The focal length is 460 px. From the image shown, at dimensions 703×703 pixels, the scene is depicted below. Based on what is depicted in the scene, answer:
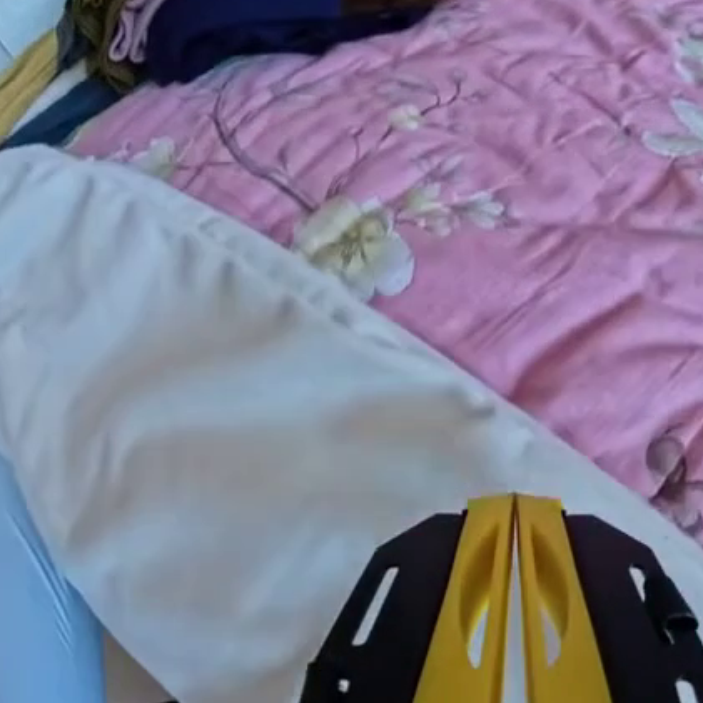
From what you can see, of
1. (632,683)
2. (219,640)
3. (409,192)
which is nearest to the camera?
(632,683)

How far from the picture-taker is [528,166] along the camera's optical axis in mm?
330

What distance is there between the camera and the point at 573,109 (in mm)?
352

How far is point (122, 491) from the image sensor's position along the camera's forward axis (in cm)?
29.7

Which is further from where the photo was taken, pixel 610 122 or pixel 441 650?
pixel 610 122

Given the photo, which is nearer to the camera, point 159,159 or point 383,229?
point 383,229

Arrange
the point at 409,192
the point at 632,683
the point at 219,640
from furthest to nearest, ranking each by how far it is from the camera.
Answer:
the point at 409,192 → the point at 219,640 → the point at 632,683

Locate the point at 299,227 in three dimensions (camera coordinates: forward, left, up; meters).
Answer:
(0.352, 0.040, 0.090)

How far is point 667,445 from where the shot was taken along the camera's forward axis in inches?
8.67

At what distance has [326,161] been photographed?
1.230 ft

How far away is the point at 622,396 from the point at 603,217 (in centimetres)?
13.7

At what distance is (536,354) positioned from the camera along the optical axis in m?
0.263

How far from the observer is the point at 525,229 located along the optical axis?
11.95 inches

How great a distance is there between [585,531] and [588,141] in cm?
35.1

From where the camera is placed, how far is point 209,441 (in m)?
0.283

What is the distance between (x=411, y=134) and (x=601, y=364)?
23.8cm

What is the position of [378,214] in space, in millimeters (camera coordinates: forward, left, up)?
(336, -15, 97)

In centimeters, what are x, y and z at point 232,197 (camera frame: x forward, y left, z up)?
(38.8, 10.0, 12.6)

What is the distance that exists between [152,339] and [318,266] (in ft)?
0.405

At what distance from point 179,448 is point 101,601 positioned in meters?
0.129

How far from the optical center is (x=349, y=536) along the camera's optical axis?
0.233m

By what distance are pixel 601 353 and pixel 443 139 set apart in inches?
8.40
